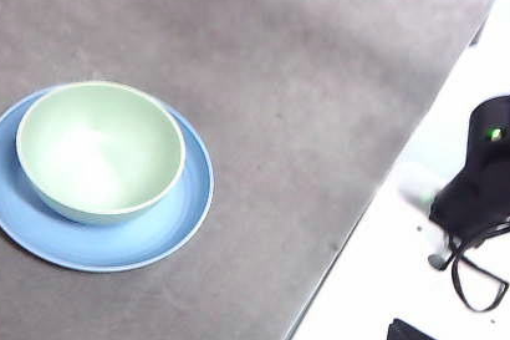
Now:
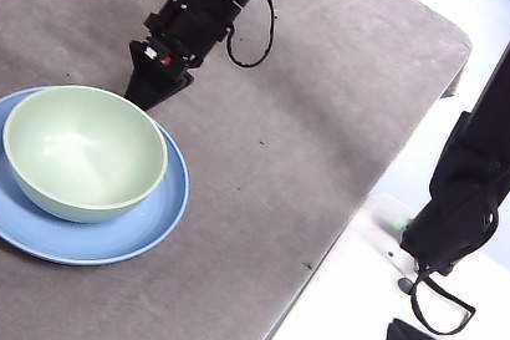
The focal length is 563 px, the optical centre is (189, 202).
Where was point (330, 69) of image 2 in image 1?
[349, 28]
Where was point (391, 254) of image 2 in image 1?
[419, 229]
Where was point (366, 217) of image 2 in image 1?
[391, 190]
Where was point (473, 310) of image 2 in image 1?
[506, 285]
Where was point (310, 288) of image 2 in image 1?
[336, 270]
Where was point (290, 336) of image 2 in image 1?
[318, 323]
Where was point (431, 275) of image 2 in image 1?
[461, 249]
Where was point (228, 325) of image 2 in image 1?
[254, 315]
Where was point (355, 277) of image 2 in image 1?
[382, 255]
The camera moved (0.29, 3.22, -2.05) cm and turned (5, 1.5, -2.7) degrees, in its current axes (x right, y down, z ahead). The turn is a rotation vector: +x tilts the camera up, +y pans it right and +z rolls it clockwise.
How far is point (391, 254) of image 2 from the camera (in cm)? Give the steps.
In image 1: (419, 229)
Lens distortion: small
With the camera's turn undone = (419, 229) rotated by (-5, -1.5, 2.7) degrees = (401, 289)
Shift in y = 289 − 254 = 35 px
Pixels from centre = 289 − 202 = 87 px
Depth = (focal length × move down − pixels from centre × move ahead) / shift = (563 × 3.22 − 87 × (-2.05)) / 35 = (1812.86 − (-178.35)) / 35 = 1991.21 / 35 = 56.9 cm
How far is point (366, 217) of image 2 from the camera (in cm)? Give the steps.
In image 1: (391, 190)
Lens distortion: small
With the camera's turn undone = (391, 190) rotated by (-5, -1.5, 2.7) degrees = (374, 248)
Shift in y = 248 − 217 = 31 px
Pixels from centre = 248 − 202 = 46 px
Depth = (focal length × move down − pixels from centre × move ahead) / shift = (563 × 3.22 − 46 × (-2.05)) / 31 = (1812.86 − (-94.3)) / 31 = 1907.16 / 31 = 61.5 cm
